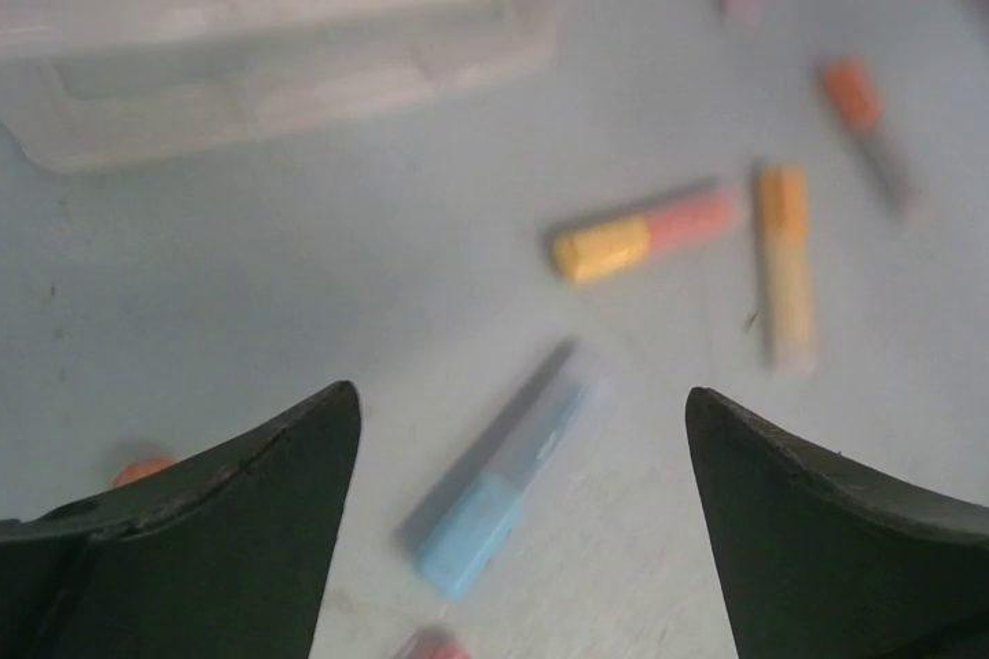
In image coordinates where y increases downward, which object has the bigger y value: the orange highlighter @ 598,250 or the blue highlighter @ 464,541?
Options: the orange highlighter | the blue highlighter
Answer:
the blue highlighter
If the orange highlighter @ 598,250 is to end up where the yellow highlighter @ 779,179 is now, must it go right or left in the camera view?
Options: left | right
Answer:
right
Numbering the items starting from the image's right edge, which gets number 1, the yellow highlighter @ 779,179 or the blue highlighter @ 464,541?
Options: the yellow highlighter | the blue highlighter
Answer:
the yellow highlighter
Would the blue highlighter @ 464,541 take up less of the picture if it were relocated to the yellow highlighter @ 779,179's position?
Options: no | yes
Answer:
yes
